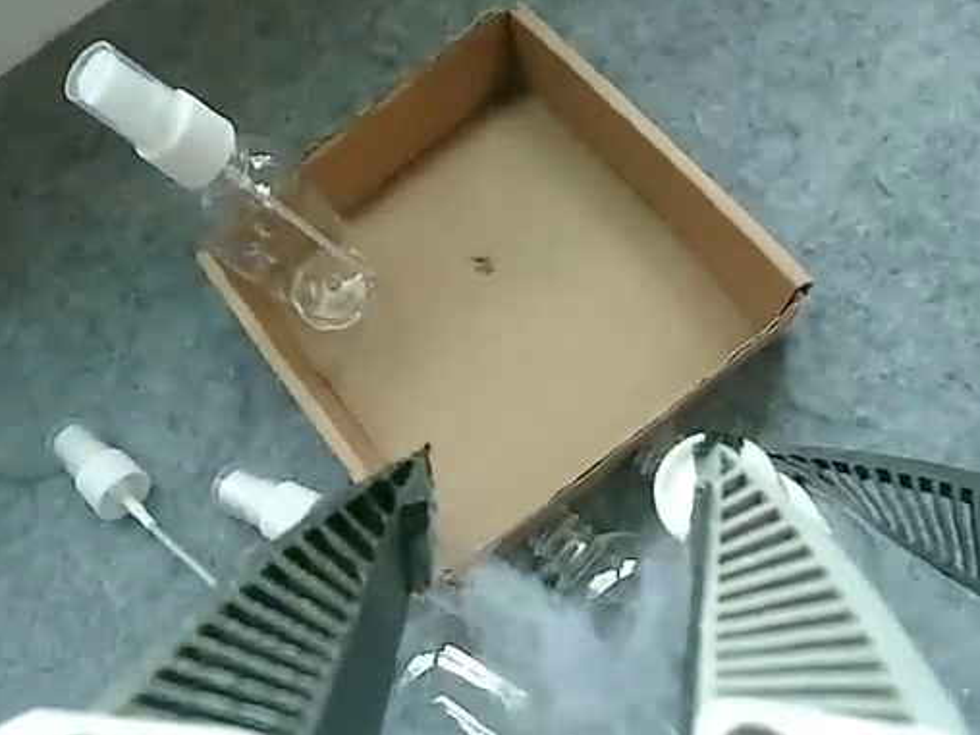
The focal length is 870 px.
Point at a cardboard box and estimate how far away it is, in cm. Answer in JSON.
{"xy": [573, 276], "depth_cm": 33.4}
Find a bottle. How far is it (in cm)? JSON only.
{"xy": [276, 232], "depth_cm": 27.8}
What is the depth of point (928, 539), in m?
0.167
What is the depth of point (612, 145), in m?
0.329
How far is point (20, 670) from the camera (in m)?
0.335
